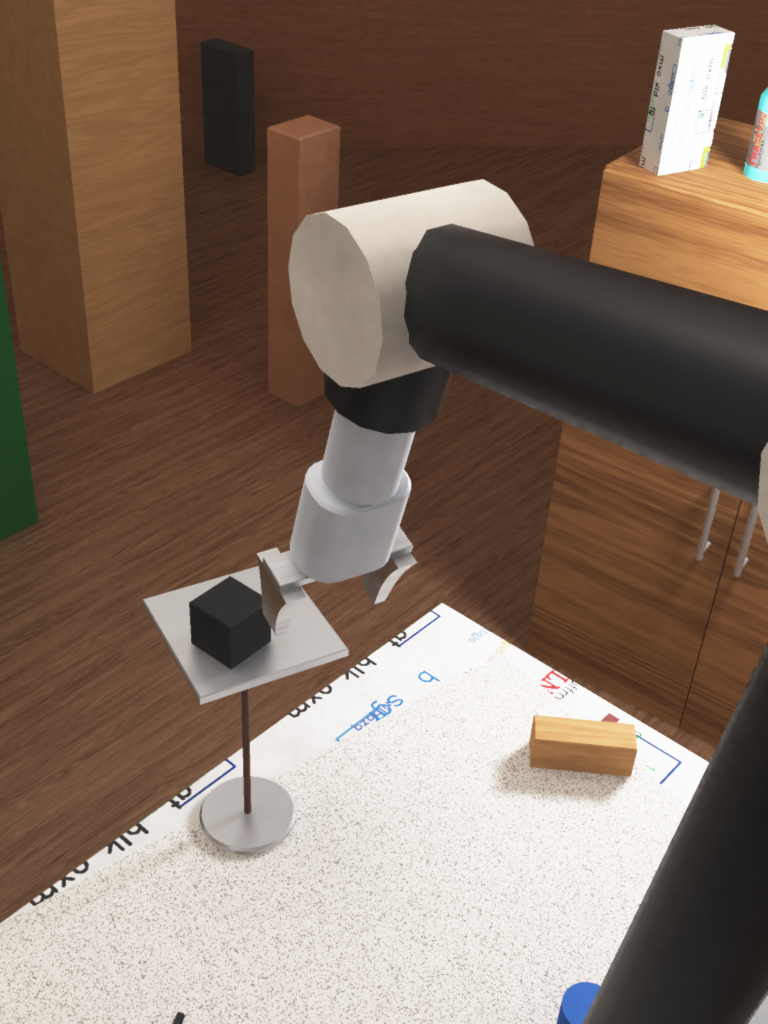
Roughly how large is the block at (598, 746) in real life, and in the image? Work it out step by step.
True span ≈ 9.9 cm
Opposite edges: (529, 740), (637, 750)
Apparent span = √((637 − 529)² + (750 − 740)²) = 108 px
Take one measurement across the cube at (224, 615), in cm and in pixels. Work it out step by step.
True span ≈ 5.8 cm
Opposite edges: (208, 591), (250, 655)
Apparent span = √((250 − 208)² + (655 − 591)²) = 77 px
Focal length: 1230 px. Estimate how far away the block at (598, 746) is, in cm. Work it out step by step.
Depth = focal length × true span / apparent span = 1230 × 9.9 / 108 = 112.8 cm
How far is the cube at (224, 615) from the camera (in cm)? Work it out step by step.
Depth = focal length × true span / apparent span = 1230 × 5.8 / 77 = 92.6 cm
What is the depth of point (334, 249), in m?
0.55
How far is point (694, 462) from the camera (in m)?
0.41
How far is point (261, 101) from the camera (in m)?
4.03
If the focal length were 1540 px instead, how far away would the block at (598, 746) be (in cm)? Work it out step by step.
Depth = focal length × true span / apparent span = 1540 × 9.9 / 108 = 141.2 cm
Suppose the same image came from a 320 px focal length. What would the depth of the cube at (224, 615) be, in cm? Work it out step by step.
Depth = focal length × true span / apparent span = 320 × 5.8 / 77 = 24.1 cm
